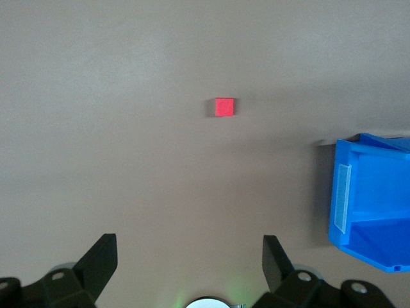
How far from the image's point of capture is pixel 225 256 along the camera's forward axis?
2.000 feet

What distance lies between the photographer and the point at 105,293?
2.095 ft

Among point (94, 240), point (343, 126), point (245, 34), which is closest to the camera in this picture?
point (245, 34)

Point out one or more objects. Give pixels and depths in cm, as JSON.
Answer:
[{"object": "red cube", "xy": [225, 107], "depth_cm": 49.4}]

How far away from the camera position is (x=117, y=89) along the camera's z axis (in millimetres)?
501

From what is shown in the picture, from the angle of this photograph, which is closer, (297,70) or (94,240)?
(297,70)

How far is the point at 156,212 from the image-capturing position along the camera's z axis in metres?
0.575

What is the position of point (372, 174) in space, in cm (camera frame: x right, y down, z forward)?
(37.6, 4.0, 55.9)

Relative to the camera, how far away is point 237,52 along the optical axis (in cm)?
48.6

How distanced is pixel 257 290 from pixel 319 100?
0.489 meters

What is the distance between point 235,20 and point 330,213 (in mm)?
472

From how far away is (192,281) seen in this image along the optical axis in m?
0.628

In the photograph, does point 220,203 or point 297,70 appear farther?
point 220,203

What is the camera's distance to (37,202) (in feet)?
1.854

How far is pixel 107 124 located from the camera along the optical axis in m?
0.520

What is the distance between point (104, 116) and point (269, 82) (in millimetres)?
347

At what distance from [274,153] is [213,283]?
36.5 cm

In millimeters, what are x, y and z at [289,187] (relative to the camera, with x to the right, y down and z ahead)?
(187, 69, 564)
